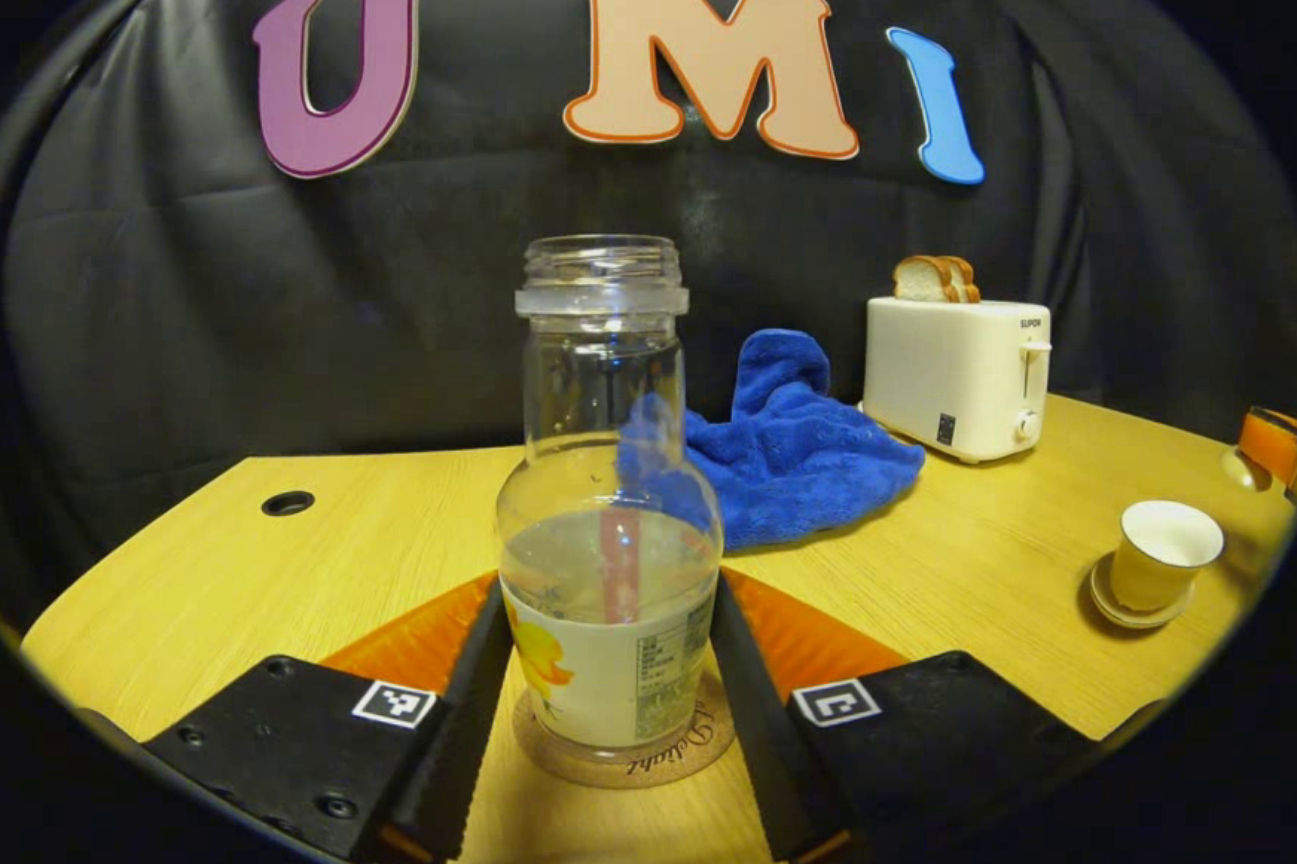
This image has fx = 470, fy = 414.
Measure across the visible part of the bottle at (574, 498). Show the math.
True size ≈ 5.1 cm
Opposite edges: (497, 503), (713, 490)
Apparent size = √((713 - 497)² + (503 - 490)²) = 216 px
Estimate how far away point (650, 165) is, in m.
0.405
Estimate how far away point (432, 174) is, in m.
0.374
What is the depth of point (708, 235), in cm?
43.5
